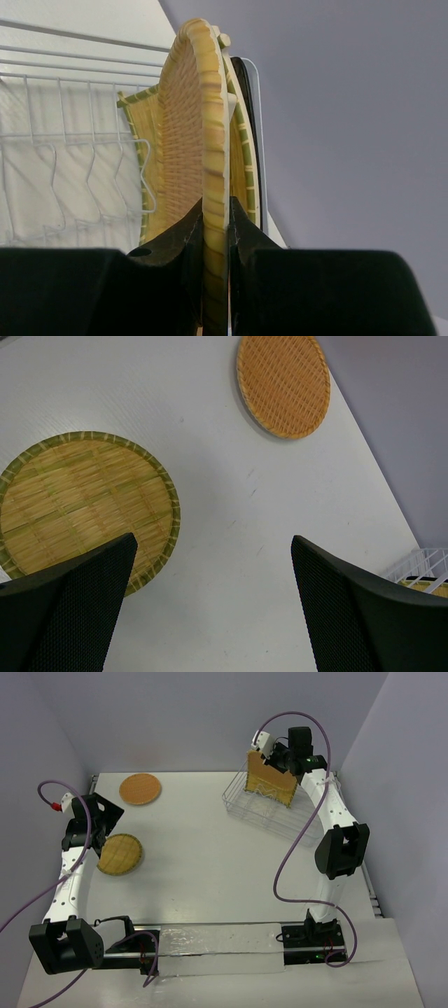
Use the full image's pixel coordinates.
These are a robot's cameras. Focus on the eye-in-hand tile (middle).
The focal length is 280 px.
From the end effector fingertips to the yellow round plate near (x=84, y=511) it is 19.4 centimeters.
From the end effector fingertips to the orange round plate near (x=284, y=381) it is 34.5 centimeters.
